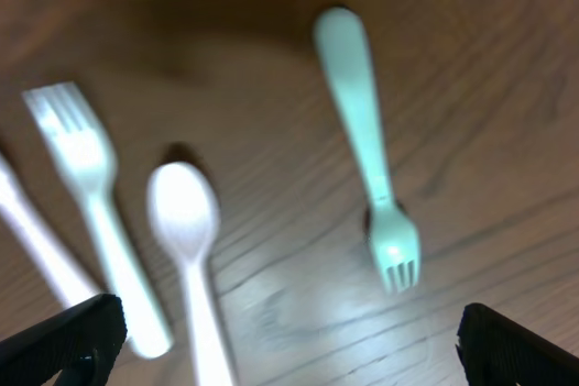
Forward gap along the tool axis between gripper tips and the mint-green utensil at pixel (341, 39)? Approx. 11.8 centimeters.
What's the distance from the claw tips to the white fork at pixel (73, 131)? Looks like 15.6 centimeters.
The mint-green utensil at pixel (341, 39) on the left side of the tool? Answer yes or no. no
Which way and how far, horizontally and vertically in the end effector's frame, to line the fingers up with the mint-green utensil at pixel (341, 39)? Move 2.5 centimeters to the right and 6.9 centimeters up.
